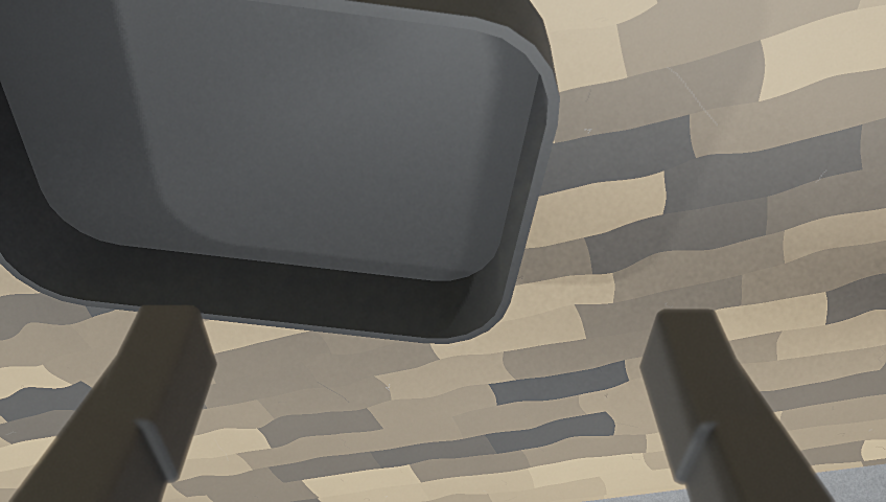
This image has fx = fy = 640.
Follow the gripper's pointing line: does it get within 4.7 cm of the tray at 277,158? no
What left-right shift would put the TCP in line with the point at 105,252 in centimetres? 14.7 cm left or so.
What distance lies between the point at 834,375 and the tips of the gripper in centimetres? roughly 31.2 cm
how far left or right do the fingers have to go to be in line with the point at 264,296
Measure in centimetres. Just about 7.4 cm left.
